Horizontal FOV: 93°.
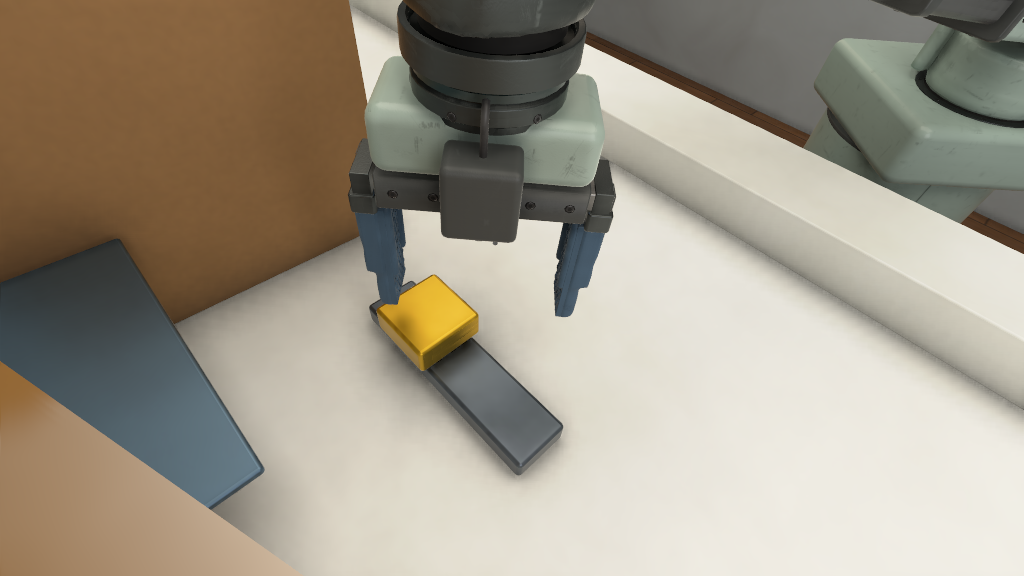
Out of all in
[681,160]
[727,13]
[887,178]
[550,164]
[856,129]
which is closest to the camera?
[550,164]

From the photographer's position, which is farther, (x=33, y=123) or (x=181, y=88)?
(x=181, y=88)

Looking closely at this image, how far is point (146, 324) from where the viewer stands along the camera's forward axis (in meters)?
0.254

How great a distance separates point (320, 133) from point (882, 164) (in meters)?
0.737

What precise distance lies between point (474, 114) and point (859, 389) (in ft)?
1.135

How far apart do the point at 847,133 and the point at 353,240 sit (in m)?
0.768

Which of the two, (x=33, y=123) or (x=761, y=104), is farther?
(x=761, y=104)

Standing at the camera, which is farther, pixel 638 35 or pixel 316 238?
pixel 638 35

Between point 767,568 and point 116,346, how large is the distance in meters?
0.366

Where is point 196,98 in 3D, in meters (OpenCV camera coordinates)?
(-0.178, -0.107, 0.275)

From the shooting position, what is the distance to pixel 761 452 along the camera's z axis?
31.8 centimetres

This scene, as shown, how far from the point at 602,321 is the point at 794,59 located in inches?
91.74

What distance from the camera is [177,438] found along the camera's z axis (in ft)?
0.713

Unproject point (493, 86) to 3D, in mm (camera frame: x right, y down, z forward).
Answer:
(-6, -68, 165)

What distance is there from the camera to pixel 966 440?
332 mm

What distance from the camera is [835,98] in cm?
78.7

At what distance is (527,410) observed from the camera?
0.308 m

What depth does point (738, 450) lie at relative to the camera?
318mm

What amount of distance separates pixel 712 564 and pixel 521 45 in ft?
0.928

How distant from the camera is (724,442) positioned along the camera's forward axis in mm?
321

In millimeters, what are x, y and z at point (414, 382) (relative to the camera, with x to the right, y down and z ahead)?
(-67, 65, 336)

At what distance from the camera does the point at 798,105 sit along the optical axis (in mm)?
2205

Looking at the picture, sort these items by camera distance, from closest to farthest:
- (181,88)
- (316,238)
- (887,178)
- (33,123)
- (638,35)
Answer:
(33,123)
(181,88)
(316,238)
(887,178)
(638,35)
